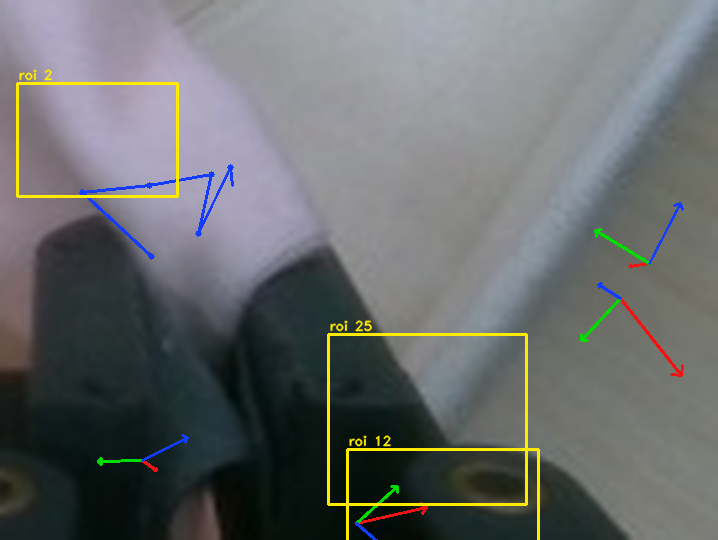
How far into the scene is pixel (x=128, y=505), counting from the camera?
76 mm
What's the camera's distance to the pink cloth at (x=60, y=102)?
95 mm
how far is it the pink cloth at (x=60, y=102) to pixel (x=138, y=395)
32 mm
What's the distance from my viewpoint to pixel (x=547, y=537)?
71 mm
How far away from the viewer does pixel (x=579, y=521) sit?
73 mm
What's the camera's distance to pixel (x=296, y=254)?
95 mm
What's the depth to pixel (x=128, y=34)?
101 mm
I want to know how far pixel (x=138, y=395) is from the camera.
76 mm
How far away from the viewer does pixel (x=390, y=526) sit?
76 mm
